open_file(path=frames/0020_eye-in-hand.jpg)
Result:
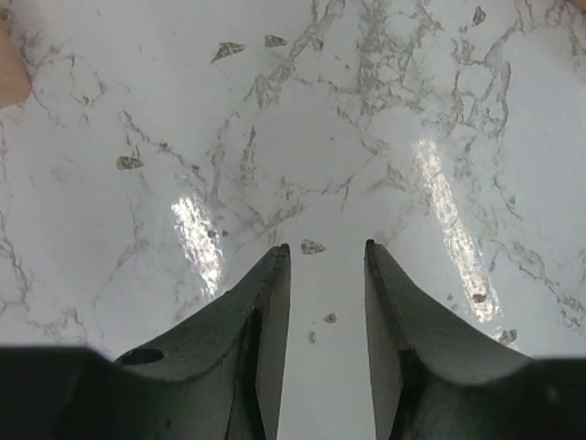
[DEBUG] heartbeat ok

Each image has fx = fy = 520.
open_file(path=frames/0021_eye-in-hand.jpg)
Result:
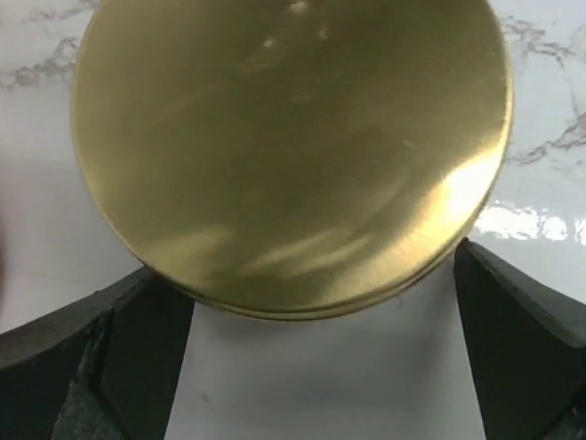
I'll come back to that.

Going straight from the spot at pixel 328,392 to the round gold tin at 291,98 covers 0.091 metres.
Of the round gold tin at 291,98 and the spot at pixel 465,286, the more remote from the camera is the spot at pixel 465,286.
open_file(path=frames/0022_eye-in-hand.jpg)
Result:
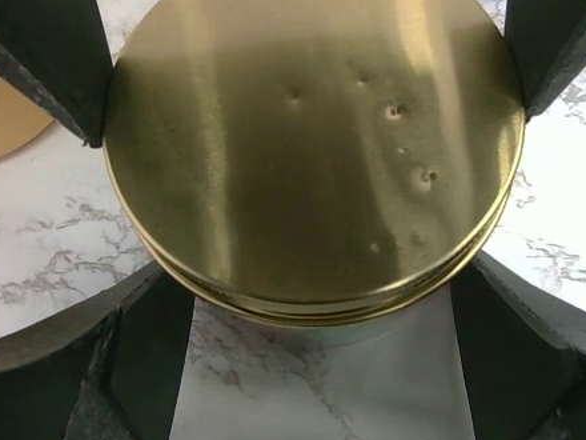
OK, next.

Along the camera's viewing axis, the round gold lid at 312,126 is 0.096 metres out.
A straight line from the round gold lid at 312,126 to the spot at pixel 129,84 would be 0.038 metres long.
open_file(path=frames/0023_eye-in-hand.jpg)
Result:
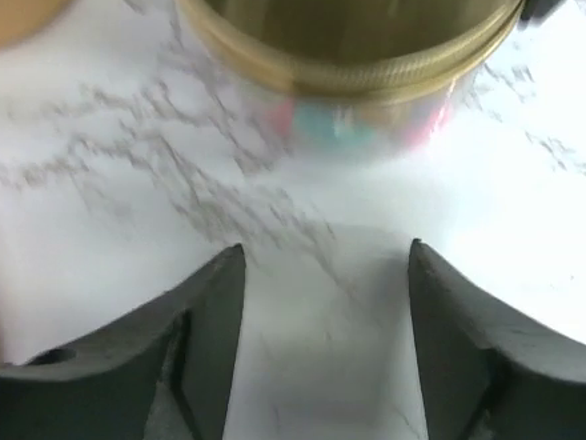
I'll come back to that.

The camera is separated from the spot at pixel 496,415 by 0.074 metres.
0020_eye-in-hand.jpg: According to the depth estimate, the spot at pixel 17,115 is 0.218 metres from the camera.
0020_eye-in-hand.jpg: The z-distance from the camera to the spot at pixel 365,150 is 0.229 metres.
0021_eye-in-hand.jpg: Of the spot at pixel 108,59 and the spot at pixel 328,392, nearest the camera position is the spot at pixel 108,59.
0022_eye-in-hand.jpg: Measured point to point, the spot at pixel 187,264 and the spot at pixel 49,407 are 0.029 metres apart.
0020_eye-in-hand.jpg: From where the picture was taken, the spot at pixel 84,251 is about 0.227 metres away.
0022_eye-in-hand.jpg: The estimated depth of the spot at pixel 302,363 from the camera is 0.147 metres.
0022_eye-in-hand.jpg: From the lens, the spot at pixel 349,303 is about 0.087 metres away.
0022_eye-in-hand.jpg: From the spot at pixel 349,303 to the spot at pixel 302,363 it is 0.066 metres.
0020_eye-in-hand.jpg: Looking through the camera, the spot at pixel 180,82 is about 0.220 metres away.
